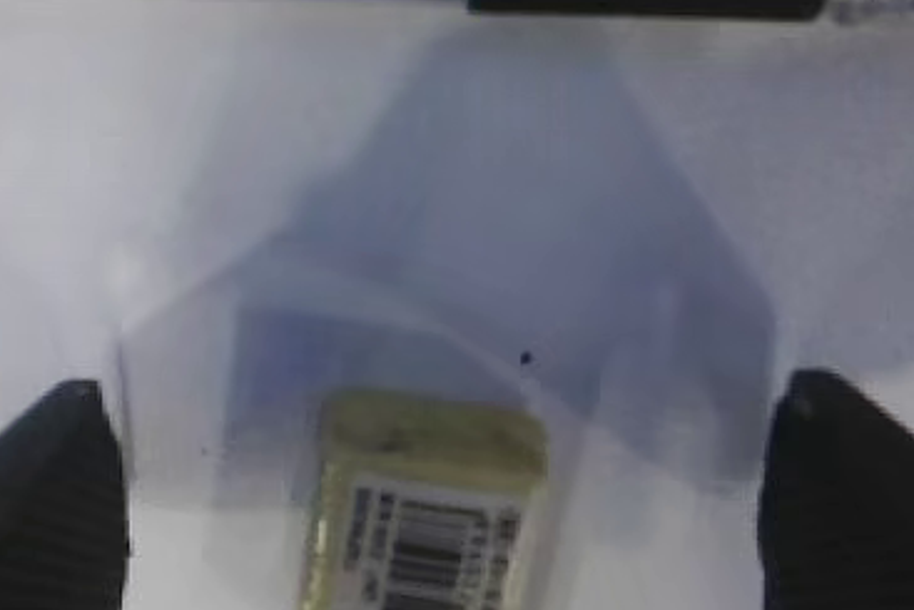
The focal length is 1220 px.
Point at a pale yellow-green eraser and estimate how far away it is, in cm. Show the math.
Pixel: (422, 536)
Edges: (307, 552), (524, 581)
Apparent span = sqrt((524 - 307)**2 + (581 - 552)**2) = 219 px
Actual span ~ 2.1 cm
Distance = focal length * actual span / apparent span = 1220 * 2.1 / 219 = 11.7 cm
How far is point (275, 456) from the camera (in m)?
0.13
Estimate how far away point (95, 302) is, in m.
0.12
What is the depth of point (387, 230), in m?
0.12
